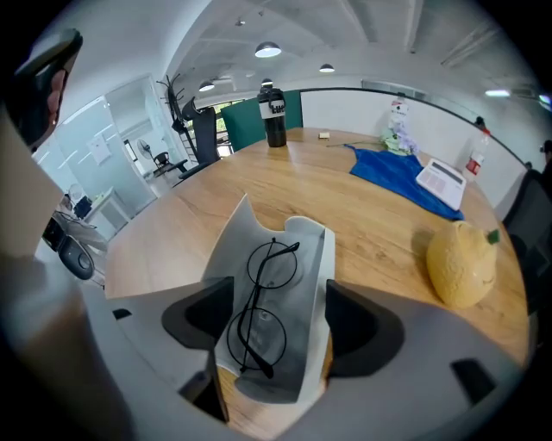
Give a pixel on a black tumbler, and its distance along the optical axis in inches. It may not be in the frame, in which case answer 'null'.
<273, 108>, 12.7 inches
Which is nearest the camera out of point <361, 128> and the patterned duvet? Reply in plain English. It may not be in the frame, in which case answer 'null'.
null
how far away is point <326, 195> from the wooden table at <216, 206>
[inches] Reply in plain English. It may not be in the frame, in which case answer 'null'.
About 7.9 inches.
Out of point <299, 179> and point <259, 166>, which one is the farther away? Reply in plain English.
That's point <259, 166>.
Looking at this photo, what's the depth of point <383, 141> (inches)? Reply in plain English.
Its depth is about 12.5 inches.
